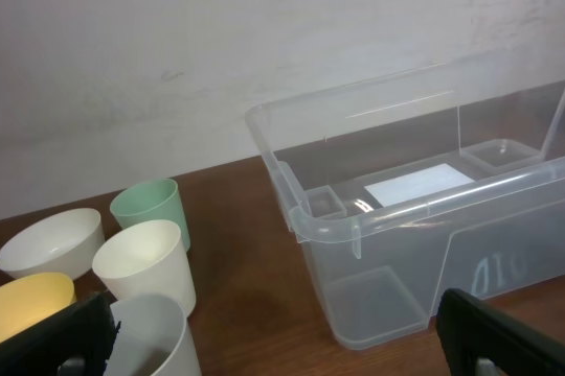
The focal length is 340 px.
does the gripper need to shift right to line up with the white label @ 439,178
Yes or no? Yes.
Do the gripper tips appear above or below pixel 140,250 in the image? Below.
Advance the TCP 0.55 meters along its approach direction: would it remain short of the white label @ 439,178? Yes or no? No.
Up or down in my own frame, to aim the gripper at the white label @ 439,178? Down.
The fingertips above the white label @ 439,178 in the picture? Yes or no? No.
